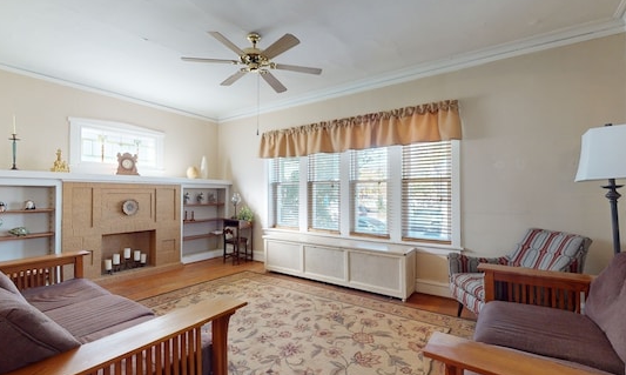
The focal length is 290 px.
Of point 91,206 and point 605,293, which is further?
point 91,206

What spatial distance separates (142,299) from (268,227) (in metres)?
2.04

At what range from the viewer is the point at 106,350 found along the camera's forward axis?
108cm

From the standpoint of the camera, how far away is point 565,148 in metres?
2.60

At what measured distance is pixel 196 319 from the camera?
131cm

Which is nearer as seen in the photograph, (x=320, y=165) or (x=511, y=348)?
(x=511, y=348)

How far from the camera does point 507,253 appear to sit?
113 inches

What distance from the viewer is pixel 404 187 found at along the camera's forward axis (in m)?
3.54

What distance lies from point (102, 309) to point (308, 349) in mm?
1392

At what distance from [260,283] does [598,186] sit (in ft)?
12.1

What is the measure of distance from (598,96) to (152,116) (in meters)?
5.66

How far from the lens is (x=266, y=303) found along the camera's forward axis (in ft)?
10.2

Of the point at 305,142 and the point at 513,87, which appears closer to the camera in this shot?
the point at 513,87

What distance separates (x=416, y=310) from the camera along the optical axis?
2854 millimetres

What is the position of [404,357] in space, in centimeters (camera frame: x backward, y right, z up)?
(-206, 67, -123)

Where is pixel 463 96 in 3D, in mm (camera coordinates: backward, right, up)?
(-3127, 1652, 987)

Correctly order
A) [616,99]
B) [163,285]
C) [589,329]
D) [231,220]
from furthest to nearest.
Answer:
1. [231,220]
2. [163,285]
3. [616,99]
4. [589,329]

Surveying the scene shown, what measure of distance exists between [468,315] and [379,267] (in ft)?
3.20

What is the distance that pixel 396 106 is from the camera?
360cm

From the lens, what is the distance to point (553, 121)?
8.72 feet

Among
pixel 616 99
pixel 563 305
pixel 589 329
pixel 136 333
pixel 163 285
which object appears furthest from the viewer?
pixel 163 285

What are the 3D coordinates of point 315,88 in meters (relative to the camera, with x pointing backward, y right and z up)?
(-4.16, 0.05, 1.40)

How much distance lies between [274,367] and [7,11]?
3.51 metres
